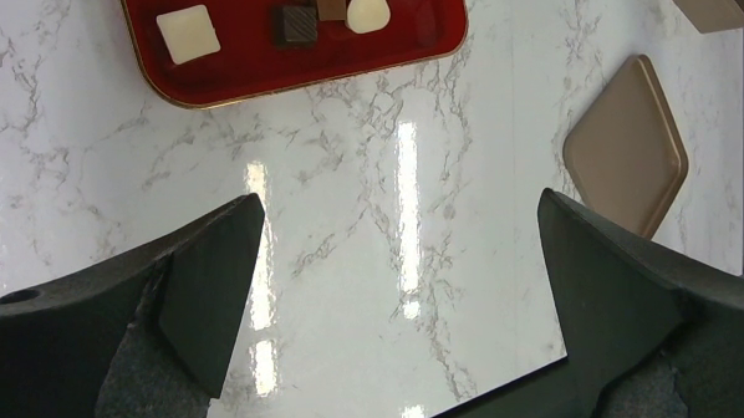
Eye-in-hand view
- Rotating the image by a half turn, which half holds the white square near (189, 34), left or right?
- right
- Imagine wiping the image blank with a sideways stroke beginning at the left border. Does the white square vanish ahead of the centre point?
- yes
